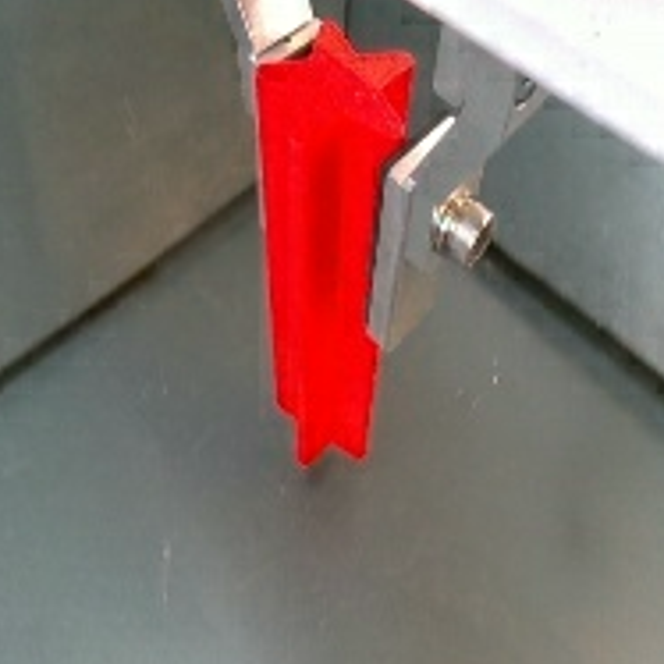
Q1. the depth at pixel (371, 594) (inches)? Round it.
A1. Approx. 7 in

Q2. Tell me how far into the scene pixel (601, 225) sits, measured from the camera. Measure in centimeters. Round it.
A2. Approx. 24 cm

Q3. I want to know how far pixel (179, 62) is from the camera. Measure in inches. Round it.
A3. Approx. 10 in

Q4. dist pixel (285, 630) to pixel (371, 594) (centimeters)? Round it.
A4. Approx. 3 cm

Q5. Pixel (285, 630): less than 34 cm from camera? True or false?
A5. True

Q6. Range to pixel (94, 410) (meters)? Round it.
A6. Approx. 0.21 m

